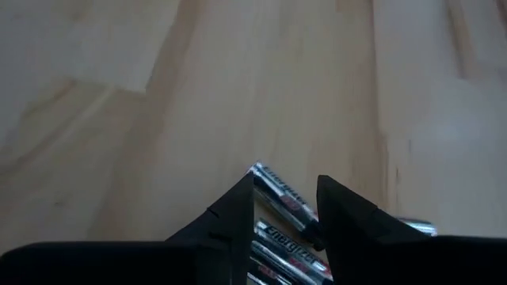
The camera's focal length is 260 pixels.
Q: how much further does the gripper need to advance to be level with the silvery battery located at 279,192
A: 1.0 centimeters.
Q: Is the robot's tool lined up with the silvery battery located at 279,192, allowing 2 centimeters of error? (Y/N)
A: Y.
